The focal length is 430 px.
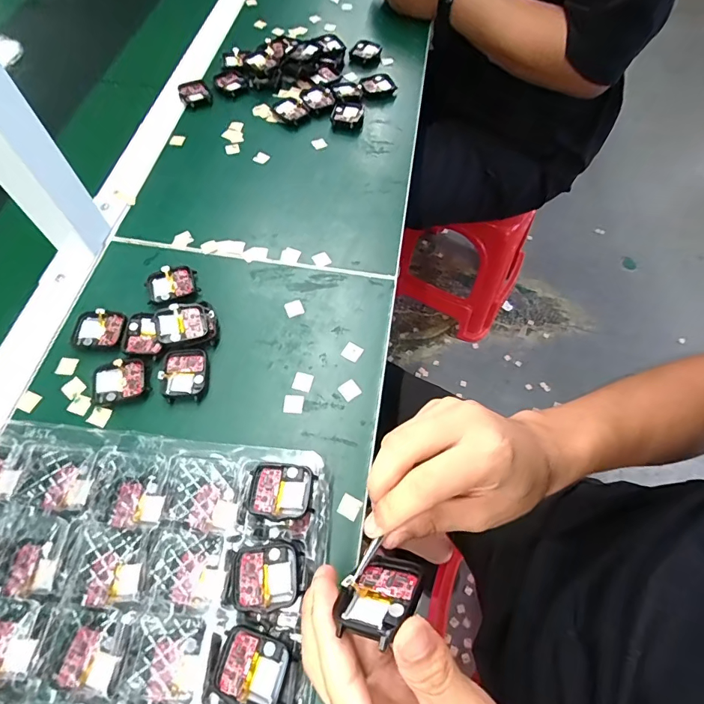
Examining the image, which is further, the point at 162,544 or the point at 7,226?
the point at 7,226

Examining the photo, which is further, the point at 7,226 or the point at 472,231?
the point at 472,231

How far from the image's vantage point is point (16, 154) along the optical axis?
0.33 metres

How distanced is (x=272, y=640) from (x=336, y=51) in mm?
677

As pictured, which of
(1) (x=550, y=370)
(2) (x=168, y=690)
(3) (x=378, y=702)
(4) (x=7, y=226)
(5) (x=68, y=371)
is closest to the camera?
(3) (x=378, y=702)

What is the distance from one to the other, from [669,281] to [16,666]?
1.76 metres

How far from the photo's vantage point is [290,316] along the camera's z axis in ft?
1.32

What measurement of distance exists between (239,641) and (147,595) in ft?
0.23

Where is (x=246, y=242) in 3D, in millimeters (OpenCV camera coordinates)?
(-110, -114, 444)

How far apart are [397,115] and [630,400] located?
436 mm

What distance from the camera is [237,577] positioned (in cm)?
27.9

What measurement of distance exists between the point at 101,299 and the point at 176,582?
0.26 m

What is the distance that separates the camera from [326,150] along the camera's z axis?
0.52 meters

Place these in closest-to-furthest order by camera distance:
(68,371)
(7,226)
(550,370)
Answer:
(68,371), (7,226), (550,370)

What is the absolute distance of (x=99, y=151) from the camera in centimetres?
58.9

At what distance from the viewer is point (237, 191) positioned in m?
0.47

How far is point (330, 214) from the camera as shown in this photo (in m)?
0.47

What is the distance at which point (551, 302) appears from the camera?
52.81 inches

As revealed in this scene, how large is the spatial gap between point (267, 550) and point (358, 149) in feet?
1.47

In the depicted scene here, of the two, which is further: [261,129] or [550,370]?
[550,370]

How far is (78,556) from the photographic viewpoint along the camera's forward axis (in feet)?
0.95

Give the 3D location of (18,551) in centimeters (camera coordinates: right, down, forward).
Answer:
(-22.8, 13.7, 29.2)

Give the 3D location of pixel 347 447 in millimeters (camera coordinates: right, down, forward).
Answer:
(-4, 78, 348)
